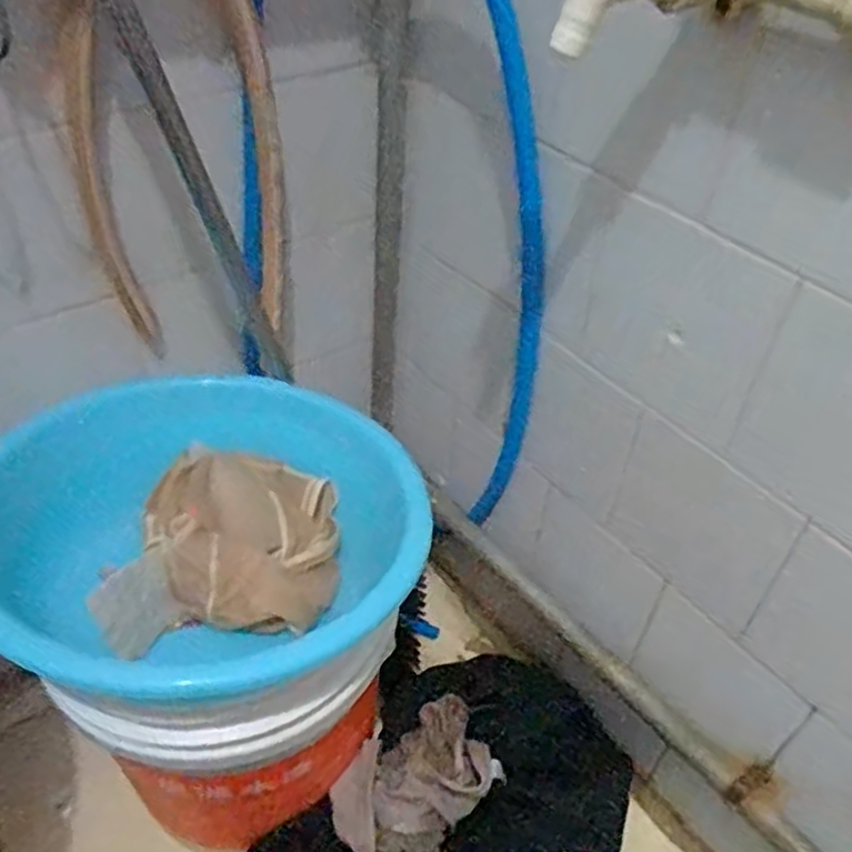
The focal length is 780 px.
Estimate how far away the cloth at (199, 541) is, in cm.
63.4
